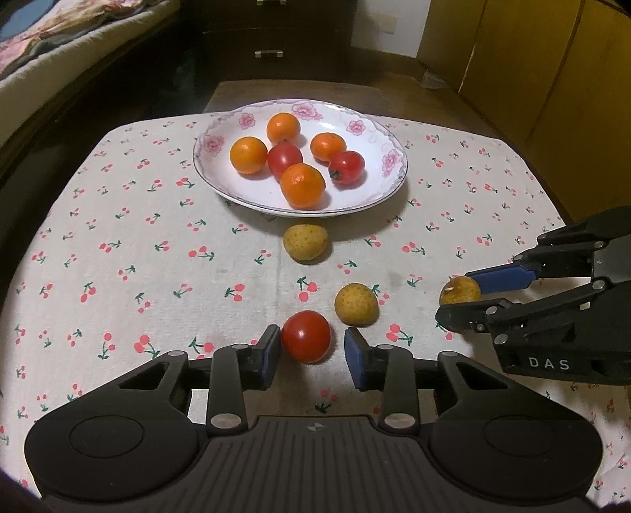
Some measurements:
Query: What distance separates the red tomato at (306, 336) from the camera?
Result: 143mm
Query: need distance the table at (117, 244) to the red tomato at (306, 336)
Result: 167mm
Query: camera to the table at (117, 244) distance pls
Result: 194mm
Query: The surface at (156, 42) and the surface at (222, 224): which of them is farther from the lens?
Result: The surface at (156, 42)
Query: What's the depth to the surface at (319, 371)?
Result: 164mm
